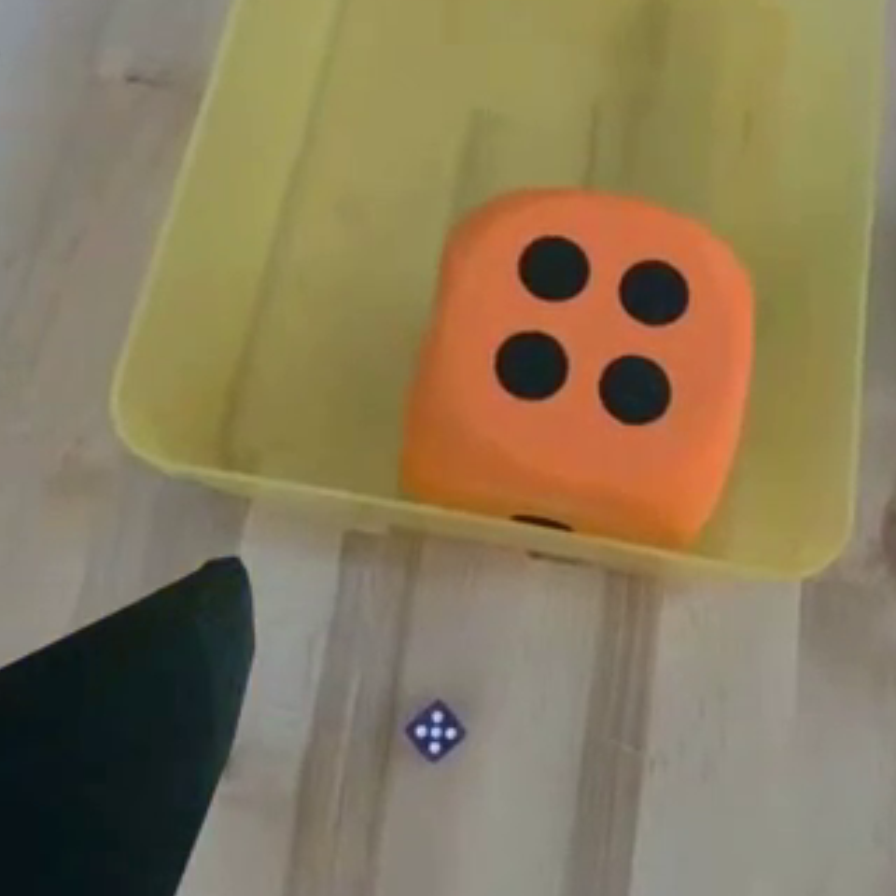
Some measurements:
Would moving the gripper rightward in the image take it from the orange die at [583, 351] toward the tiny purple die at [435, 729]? No.
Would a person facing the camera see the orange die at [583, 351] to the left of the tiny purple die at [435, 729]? Yes.
